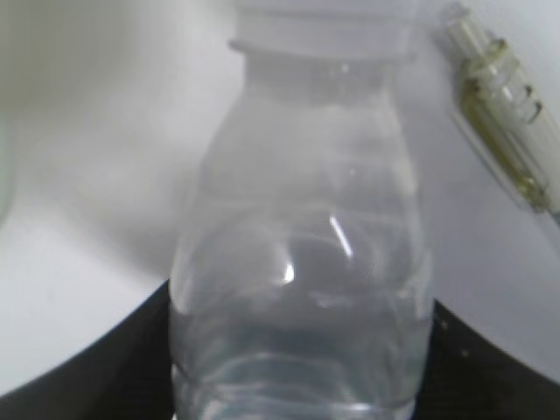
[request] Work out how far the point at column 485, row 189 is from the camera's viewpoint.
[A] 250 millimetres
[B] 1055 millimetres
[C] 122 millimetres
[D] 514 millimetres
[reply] [C]
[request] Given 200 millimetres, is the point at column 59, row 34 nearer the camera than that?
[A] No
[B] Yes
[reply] [B]
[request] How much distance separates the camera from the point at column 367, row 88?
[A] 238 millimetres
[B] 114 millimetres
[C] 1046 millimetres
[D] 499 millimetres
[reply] [B]
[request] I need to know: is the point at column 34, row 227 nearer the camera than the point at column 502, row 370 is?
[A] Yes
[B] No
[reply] [B]
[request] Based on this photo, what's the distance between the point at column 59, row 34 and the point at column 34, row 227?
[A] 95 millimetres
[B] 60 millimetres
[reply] [B]
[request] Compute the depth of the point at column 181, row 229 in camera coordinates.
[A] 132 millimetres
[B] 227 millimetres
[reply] [A]
